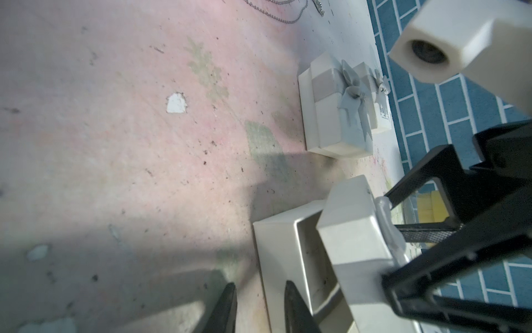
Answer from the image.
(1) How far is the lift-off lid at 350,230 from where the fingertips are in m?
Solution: 0.052 m
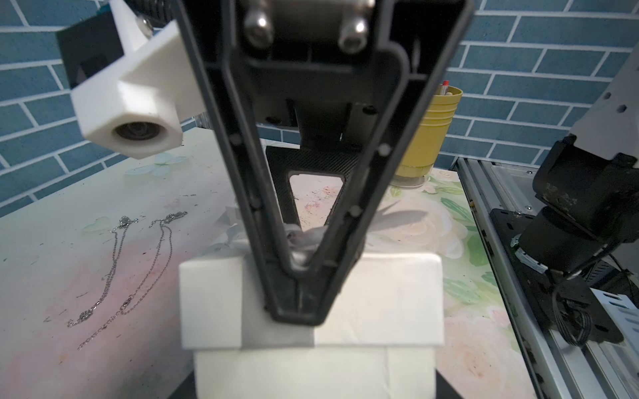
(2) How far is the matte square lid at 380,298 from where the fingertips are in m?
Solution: 0.047 m
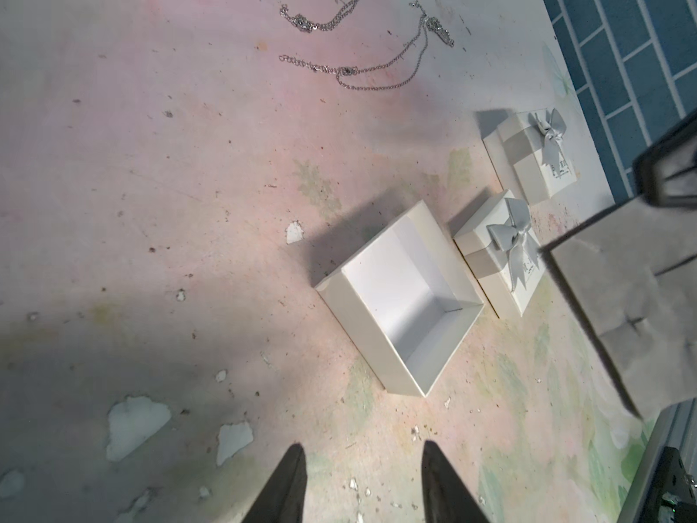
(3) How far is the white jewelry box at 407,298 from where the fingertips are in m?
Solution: 0.101 m
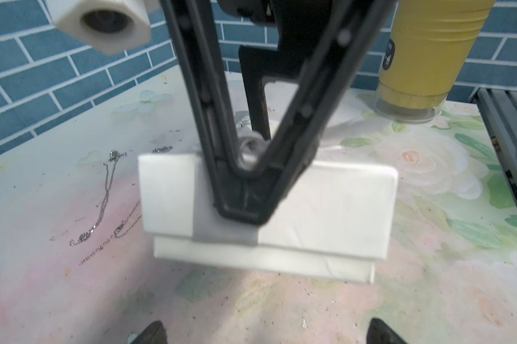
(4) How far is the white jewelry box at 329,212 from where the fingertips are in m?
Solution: 0.056 m
